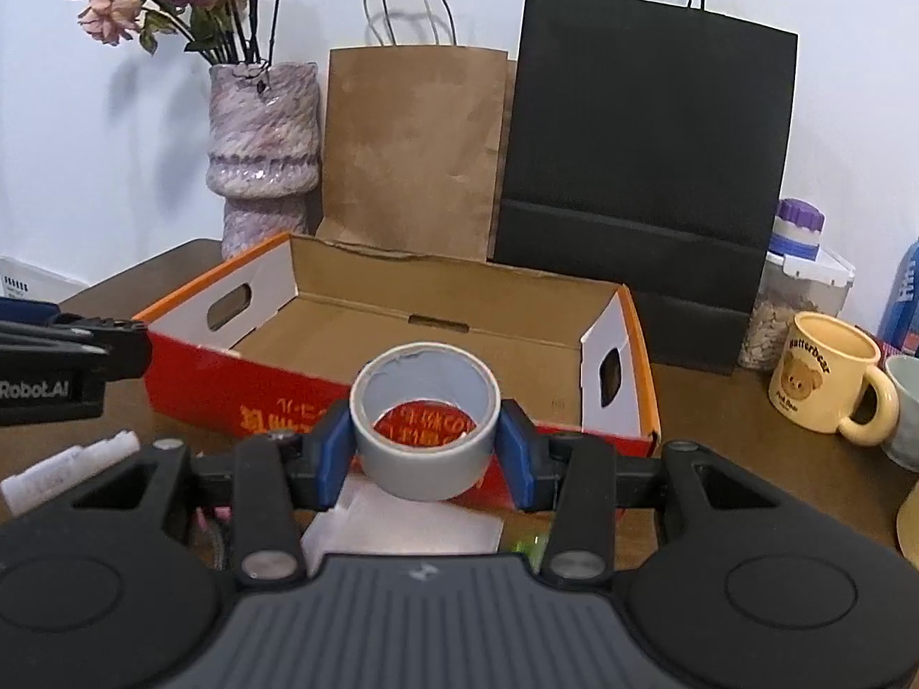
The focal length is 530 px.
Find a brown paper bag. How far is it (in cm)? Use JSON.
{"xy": [415, 117], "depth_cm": 51.9}
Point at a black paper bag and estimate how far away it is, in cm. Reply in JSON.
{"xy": [649, 115], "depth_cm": 40.6}
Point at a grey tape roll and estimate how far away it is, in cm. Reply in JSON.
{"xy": [434, 371], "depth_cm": 15.5}
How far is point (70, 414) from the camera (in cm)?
10.9
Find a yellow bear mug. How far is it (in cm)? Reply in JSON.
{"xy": [829, 362], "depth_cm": 33.7}
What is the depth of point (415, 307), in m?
0.508
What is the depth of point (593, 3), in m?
0.392
